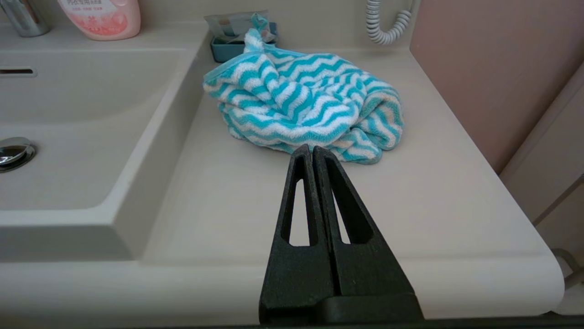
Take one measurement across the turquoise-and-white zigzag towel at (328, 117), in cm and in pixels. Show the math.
True size ≈ 21.7 cm
Edge pixels: (222, 64), (391, 149)
Apparent size = √((391 - 222)² + (149 - 64)²) = 189 px
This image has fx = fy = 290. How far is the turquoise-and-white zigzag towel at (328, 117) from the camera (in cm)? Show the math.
Depth = focal length · true size / apparent size = 290 · 21.7 / 189 = 33.3 cm
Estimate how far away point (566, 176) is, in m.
0.578
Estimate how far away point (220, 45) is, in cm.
47.9
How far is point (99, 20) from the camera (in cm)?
43.7
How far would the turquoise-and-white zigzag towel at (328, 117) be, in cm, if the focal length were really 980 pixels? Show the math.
Depth = focal length · true size / apparent size = 980 · 21.7 / 189 = 112.5 cm
